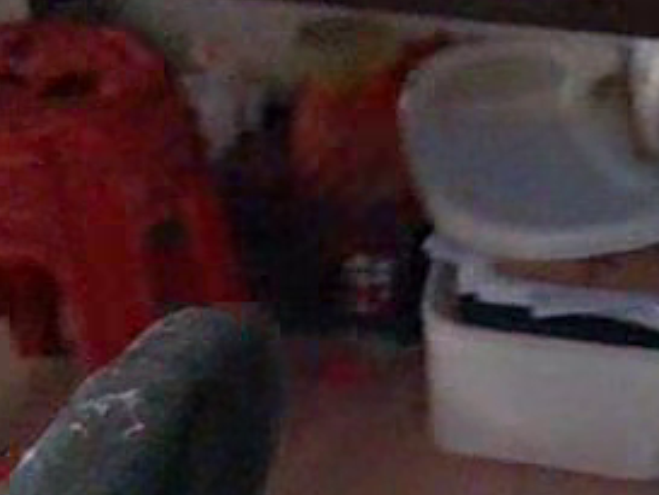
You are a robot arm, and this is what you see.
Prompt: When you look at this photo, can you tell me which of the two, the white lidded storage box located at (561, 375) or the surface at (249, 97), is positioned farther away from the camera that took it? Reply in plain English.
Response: Of the two, the white lidded storage box located at (561, 375) and the surface at (249, 97), the farther is the surface at (249, 97).

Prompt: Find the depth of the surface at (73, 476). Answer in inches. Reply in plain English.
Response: In this image, the depth of the surface at (73, 476) is roughly 2.7 in.

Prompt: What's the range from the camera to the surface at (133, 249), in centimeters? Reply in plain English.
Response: The range from the camera to the surface at (133, 249) is 83.9 cm.

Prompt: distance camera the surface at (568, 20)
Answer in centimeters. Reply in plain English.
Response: The camera is separated from the surface at (568, 20) by 56.0 cm.

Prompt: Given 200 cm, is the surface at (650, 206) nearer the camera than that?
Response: yes

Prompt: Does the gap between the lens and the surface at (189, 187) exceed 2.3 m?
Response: no

